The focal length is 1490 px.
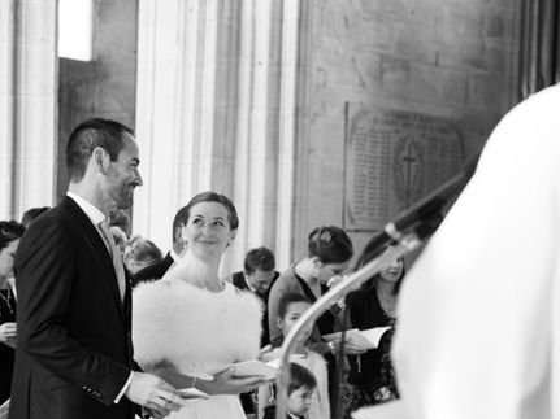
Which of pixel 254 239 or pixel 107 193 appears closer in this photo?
pixel 107 193

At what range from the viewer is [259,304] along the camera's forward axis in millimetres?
5748

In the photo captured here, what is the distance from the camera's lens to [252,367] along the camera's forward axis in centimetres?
522

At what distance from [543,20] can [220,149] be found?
443cm

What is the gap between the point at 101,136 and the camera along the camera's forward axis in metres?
4.64

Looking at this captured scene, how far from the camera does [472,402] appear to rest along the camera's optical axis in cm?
163

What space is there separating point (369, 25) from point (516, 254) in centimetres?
1172

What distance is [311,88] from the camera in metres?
12.4

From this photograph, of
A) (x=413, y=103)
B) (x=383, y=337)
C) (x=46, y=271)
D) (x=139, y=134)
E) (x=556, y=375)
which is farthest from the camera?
(x=413, y=103)

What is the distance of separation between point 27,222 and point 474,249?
6106mm

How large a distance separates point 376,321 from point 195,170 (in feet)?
14.1

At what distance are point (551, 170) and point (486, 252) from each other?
0.38 feet

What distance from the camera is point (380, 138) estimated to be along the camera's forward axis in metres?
13.4

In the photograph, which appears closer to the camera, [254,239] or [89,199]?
[89,199]

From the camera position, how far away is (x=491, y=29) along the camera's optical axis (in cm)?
1474

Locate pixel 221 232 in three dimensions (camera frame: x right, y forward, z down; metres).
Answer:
(-0.22, 5.67, 0.09)

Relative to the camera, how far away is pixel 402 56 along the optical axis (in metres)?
13.6

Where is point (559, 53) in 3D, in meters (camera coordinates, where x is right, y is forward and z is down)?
(2.70, 14.47, -1.51)

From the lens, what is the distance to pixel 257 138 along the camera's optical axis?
464 inches

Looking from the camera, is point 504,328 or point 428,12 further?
point 428,12

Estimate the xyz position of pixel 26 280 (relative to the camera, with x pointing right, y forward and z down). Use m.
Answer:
(-0.74, 4.35, 0.21)

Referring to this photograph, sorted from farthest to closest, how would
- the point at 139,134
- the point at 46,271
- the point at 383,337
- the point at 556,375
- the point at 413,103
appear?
the point at 413,103, the point at 139,134, the point at 383,337, the point at 46,271, the point at 556,375

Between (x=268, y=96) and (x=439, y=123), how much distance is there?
2863 mm
